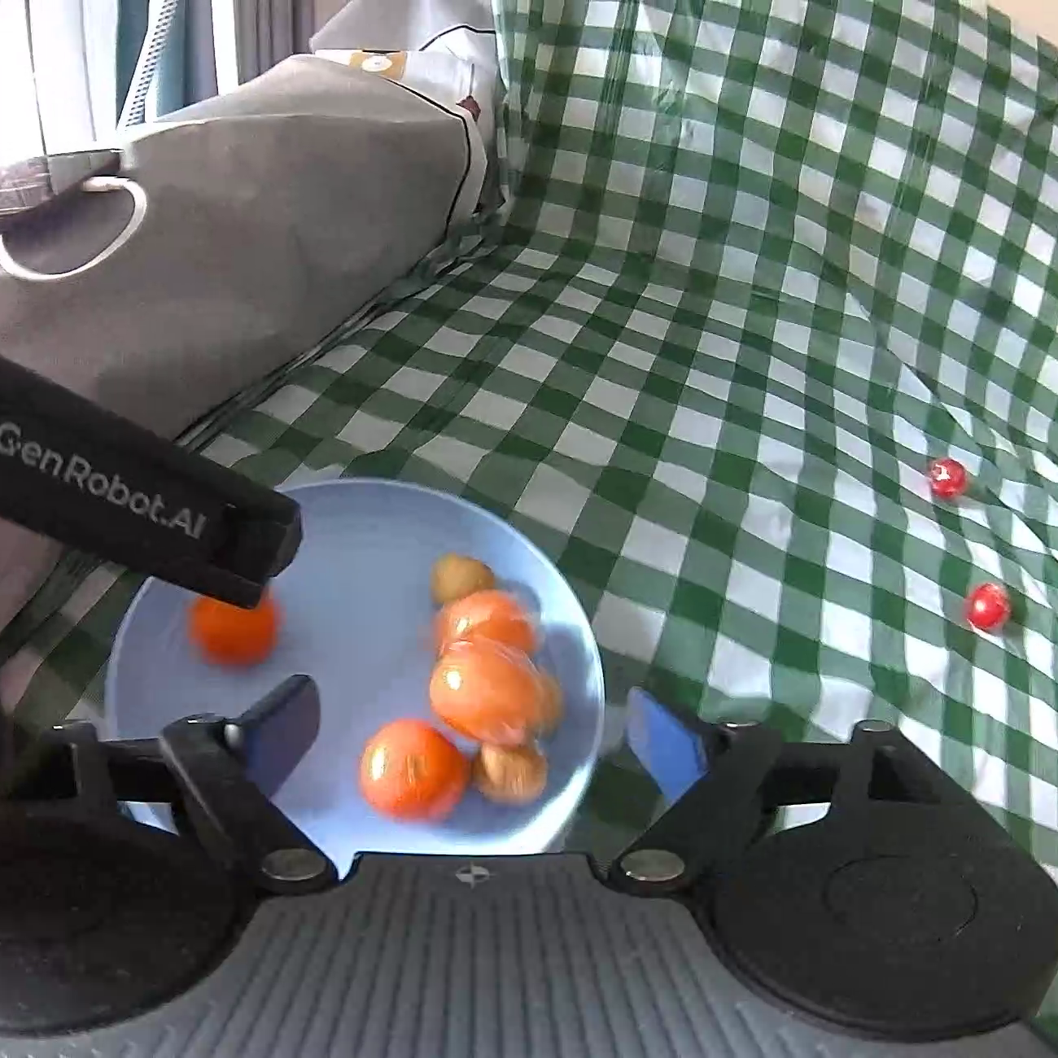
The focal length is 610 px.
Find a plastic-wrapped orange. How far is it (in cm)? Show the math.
Pixel: (483, 688)
Edges: (434, 669), (547, 716)
Apparent size = sqrt((547 - 434)**2 + (716 - 669)**2) = 122 px
Physical size ~ 4.6 cm
Depth = focal length * physical size / apparent size = 610 * 4.6 / 122 = 23.0 cm
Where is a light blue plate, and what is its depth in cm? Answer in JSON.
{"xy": [352, 596], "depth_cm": 27.0}
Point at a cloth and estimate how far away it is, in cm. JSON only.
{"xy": [805, 251], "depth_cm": 44.4}
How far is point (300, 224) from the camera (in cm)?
32.3
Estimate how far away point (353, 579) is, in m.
0.274
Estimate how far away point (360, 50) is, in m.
0.469
